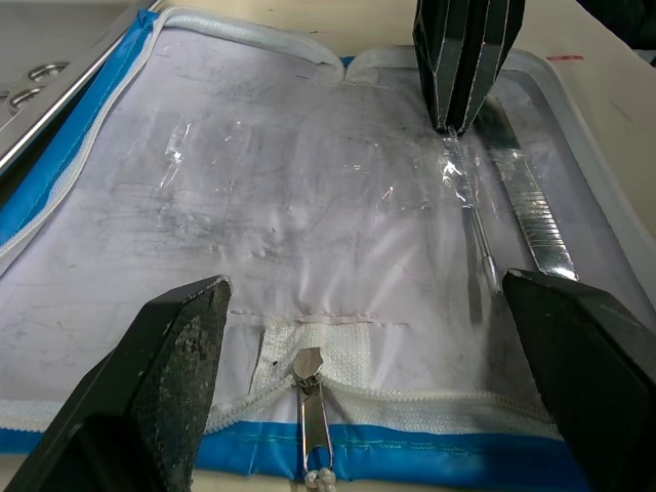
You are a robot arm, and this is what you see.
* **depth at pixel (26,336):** 10 cm
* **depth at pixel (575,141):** 14 cm
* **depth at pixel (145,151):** 14 cm
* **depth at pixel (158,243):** 12 cm
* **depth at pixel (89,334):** 10 cm
